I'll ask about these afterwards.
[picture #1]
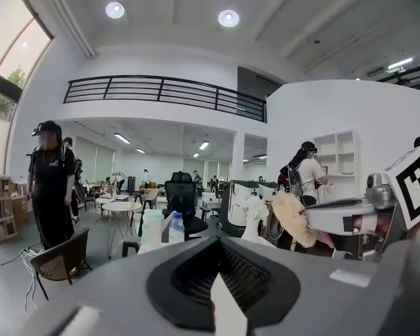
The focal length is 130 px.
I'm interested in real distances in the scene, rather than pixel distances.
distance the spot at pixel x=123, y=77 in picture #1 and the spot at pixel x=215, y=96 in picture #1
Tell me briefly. Somewhere around 2.65 metres.
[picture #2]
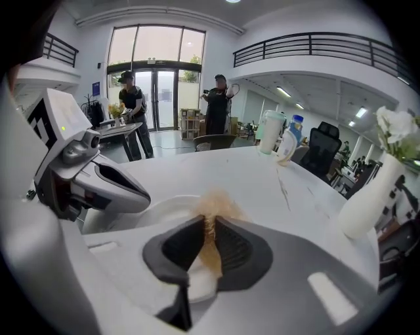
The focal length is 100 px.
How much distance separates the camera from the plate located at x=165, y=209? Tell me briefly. That's 0.15 metres.
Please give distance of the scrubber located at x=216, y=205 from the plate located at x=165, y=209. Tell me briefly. My estimate is 0.09 metres.
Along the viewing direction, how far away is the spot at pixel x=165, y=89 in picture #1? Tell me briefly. 2.99 metres, roughly.
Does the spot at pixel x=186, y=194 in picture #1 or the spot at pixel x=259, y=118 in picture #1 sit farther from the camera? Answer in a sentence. The farther one is the spot at pixel x=259, y=118 in picture #1.
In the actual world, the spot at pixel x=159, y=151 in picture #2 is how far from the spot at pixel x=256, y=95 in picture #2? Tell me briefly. Roughly 4.91 metres in a straight line.
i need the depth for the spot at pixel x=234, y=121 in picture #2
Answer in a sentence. The camera is 3.75 metres from the spot at pixel x=234, y=121 in picture #2.
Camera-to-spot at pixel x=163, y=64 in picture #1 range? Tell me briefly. That's 2.94 metres.
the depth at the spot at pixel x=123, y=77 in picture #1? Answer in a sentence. The spot at pixel x=123, y=77 in picture #1 sits about 2.64 metres away.
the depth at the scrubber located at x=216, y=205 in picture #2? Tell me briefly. That's 0.12 metres.
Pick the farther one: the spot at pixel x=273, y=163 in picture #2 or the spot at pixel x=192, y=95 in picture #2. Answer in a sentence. The spot at pixel x=192, y=95 in picture #2 is the more distant one.
